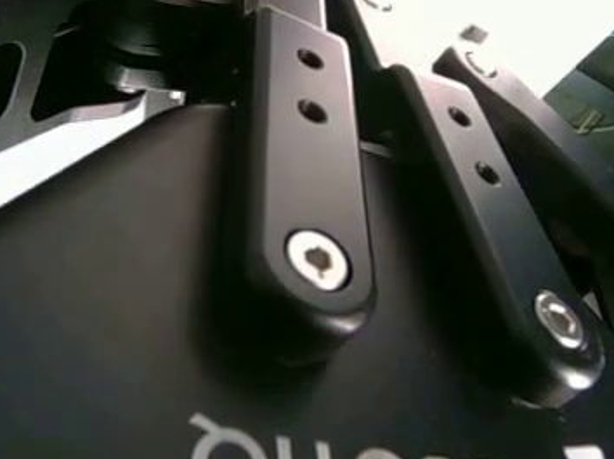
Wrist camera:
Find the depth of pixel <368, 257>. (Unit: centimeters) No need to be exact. 7 centimeters
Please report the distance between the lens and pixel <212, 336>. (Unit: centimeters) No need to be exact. 7 centimeters
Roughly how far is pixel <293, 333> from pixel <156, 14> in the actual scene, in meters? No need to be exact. 0.07 meters
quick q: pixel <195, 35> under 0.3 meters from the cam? yes
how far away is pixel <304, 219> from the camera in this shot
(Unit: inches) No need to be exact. 3 inches
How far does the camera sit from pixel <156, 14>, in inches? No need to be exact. 4 inches
